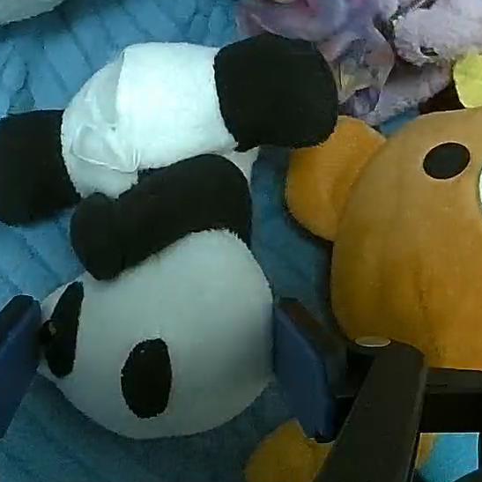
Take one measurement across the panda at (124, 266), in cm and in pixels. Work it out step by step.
Physical span ≈ 9.8 cm
Opposite edges: (86, 415), (183, 43)
Span in pixels = √((183 - 86)² + (415 - 43)²) = 384 px
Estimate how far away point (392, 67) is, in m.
0.233
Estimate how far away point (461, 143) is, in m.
0.181
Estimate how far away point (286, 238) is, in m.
0.226
